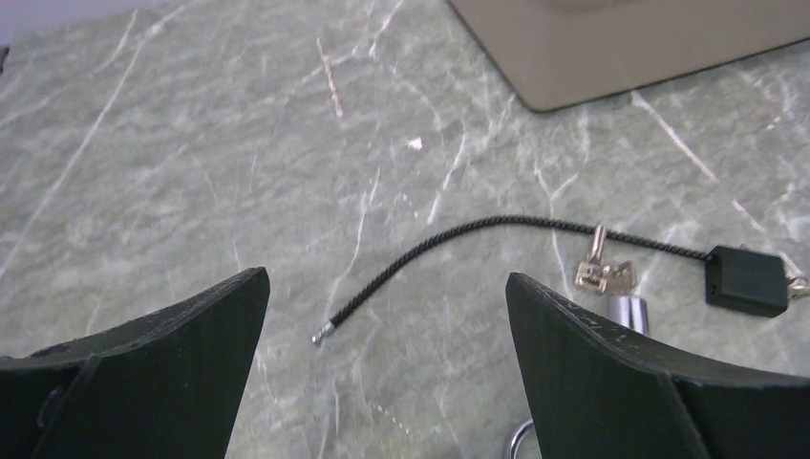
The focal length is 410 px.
The Euclidean distance from the gripper fingertips to the small black lock is 0.201 metres.
